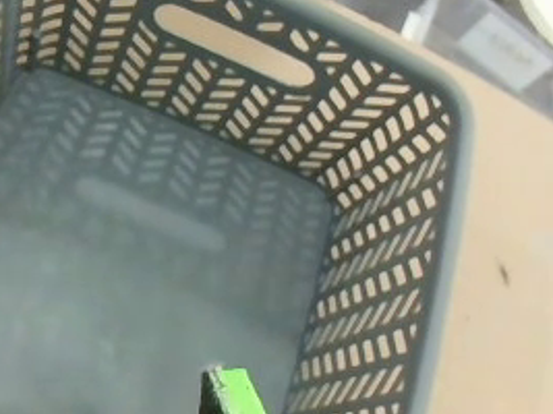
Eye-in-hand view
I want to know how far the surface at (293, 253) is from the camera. 16.4 in
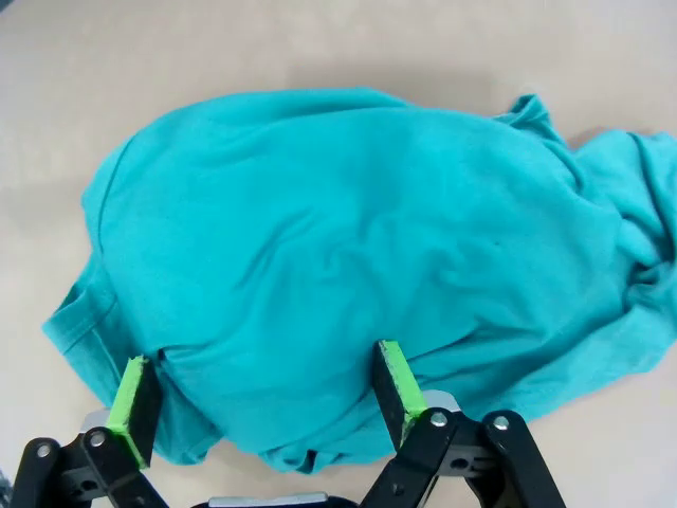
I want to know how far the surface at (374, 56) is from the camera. 5.1 in
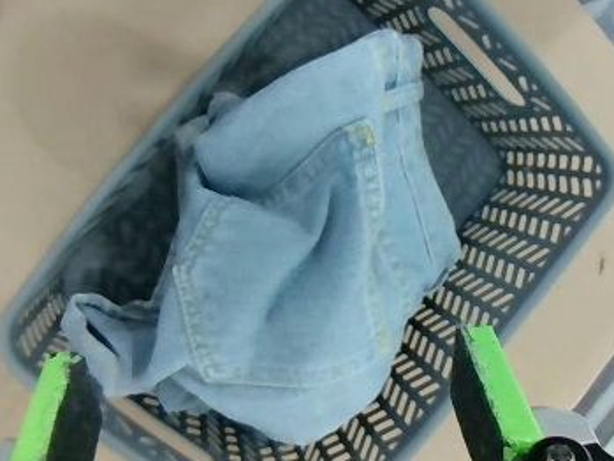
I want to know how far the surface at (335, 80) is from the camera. 12.0 in
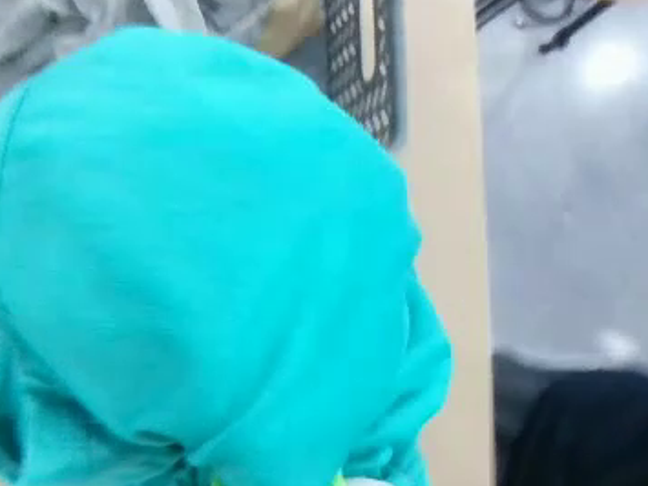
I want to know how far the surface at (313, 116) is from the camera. 4.9 in
